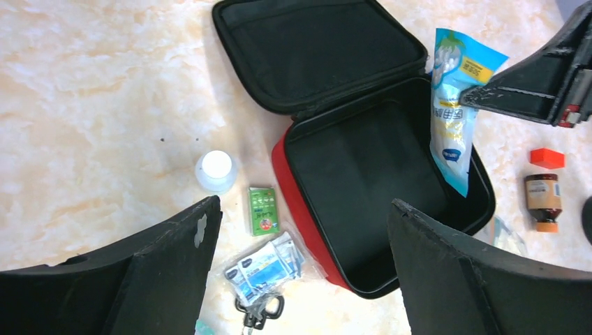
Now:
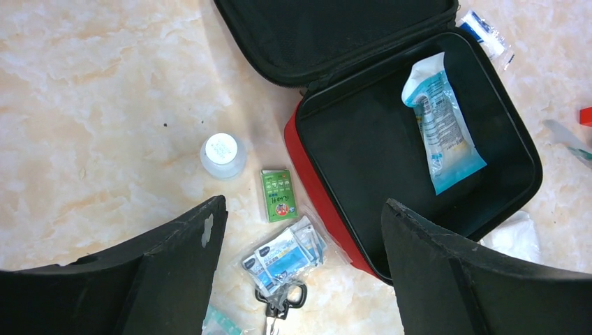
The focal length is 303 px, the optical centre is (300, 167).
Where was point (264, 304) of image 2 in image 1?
[243, 314]
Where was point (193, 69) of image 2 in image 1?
[192, 91]
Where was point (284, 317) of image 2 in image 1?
[261, 327]
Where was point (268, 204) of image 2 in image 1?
[253, 218]
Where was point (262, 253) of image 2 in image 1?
[244, 265]
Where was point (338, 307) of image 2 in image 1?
[313, 320]
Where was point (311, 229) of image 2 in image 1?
[291, 244]
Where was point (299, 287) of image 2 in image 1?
[276, 298]
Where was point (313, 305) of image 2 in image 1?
[289, 317]
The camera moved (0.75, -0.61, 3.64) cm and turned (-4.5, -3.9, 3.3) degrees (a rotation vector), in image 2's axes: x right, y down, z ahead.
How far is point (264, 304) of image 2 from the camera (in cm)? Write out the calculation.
Same point in image 1: (243, 314)
Lens distortion: small
Without the rotation = (243, 314) rotated by (4.5, 3.9, -3.3) degrees = (273, 287)
Shift in y = 287 - 304 = -17 px
Pixels from centre = 287 - 167 = 120 px
Depth = (focal length * move down - pixels from centre * move ahead) / shift = (303 * (-0.61) - 120 * 3.64) / (-17) = (-184.83 - 436.8) / (-17) = -621.63 / (-17) = 36.6 cm
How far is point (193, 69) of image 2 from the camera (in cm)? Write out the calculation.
Same point in image 1: (192, 91)
Lens distortion: small
Without the rotation = (192, 91) rotated by (4.5, 3.9, -3.3) degrees = (208, 73)
Shift in x = 208 - 193 = 15 px
Pixels from centre = 208 - 300 = -92 px
Depth = (focal length * move right - pixels from centre * move ahead) / shift = (303 * 0.75 - (-92) * 3.64) / 15 = (227.25 - (-334.88)) / 15 = 562.13 / 15 = 37.5 cm
